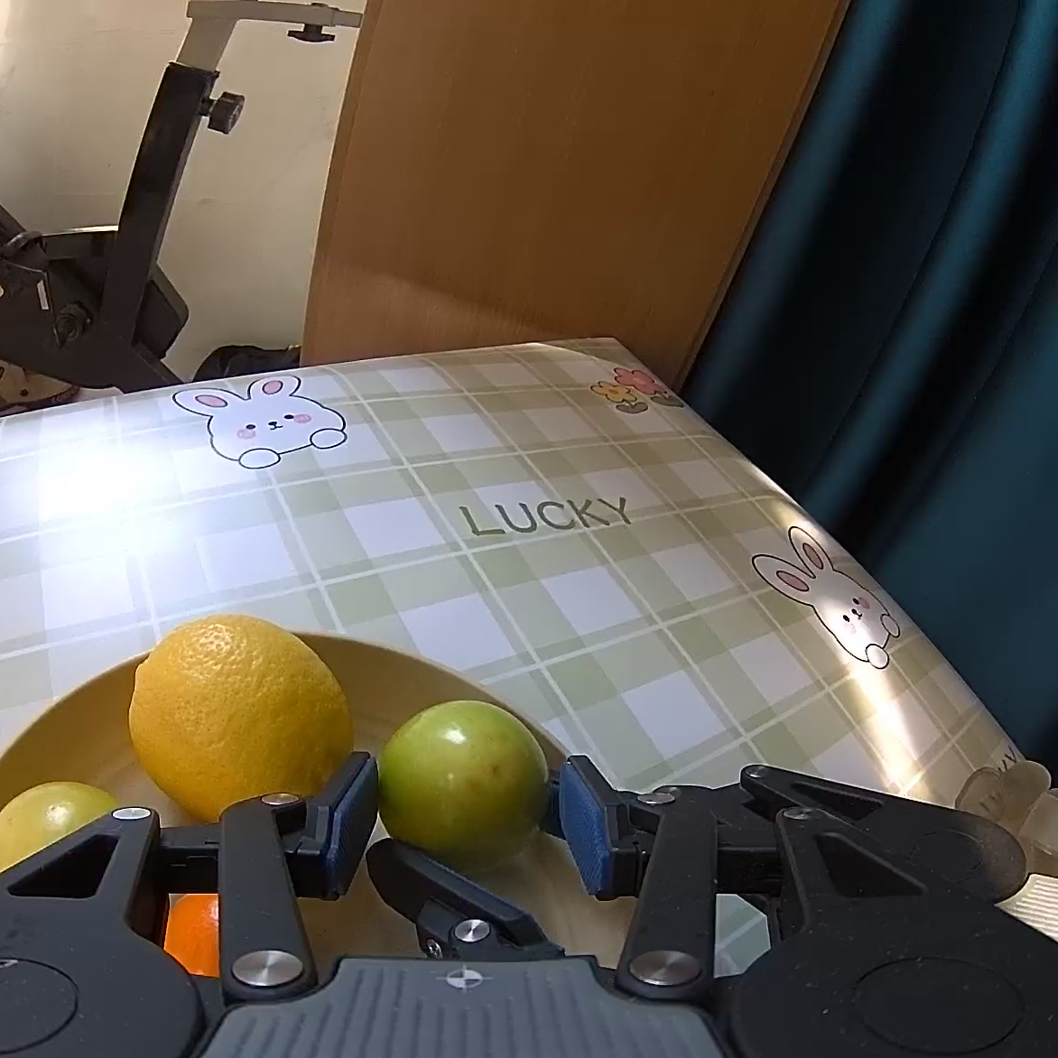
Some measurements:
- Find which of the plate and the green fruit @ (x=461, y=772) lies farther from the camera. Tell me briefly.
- The plate sits farther back.
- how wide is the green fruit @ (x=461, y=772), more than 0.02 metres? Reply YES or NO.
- YES
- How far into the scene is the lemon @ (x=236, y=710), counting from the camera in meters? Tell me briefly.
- It's roughly 0.150 metres from the lens.
